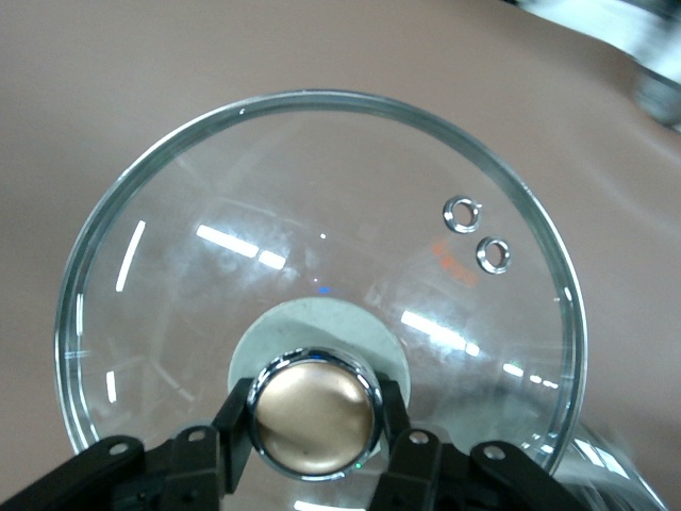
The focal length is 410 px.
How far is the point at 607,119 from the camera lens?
1.465 ft

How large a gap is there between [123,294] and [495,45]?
44.2cm

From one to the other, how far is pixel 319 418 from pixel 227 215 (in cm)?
14.5

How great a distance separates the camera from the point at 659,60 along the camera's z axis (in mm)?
406

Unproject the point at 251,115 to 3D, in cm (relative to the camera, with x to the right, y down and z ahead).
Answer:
(-4.1, -6.5, 18.4)

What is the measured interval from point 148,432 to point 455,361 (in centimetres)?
16.8

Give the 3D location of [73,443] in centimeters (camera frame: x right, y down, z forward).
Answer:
(-12.0, 8.1, 18.1)

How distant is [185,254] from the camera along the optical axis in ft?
0.729

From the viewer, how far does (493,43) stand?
44.5 cm

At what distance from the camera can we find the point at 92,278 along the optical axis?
7.50 inches

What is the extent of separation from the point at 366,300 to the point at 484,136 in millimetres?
265

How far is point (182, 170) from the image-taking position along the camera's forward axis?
8.77 inches

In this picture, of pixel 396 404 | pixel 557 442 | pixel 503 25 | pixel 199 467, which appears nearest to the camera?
pixel 199 467

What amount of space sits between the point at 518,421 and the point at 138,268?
0.691 feet

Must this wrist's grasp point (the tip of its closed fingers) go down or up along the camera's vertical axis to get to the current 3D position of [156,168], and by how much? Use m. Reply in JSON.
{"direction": "up", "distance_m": 0.103}

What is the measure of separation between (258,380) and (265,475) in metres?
0.132

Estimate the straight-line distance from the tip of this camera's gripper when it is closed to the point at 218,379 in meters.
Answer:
0.089

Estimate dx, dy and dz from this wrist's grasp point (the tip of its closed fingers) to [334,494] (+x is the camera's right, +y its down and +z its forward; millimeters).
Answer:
(5, 72, 70)

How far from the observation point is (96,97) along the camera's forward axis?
45.5 centimetres

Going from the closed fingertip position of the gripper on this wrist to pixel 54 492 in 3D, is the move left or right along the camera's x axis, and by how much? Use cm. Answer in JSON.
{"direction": "left", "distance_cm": 5.3}

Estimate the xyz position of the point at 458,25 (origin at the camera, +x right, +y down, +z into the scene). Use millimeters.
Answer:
(124, -255, 445)

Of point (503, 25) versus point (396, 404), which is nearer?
point (396, 404)

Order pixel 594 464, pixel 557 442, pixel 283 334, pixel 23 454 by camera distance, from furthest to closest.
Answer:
1. pixel 23 454
2. pixel 594 464
3. pixel 557 442
4. pixel 283 334

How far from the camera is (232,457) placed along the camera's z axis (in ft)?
0.410

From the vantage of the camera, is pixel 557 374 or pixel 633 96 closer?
pixel 557 374

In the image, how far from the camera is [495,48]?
0.445 meters

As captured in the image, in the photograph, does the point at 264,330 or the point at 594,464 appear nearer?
the point at 264,330
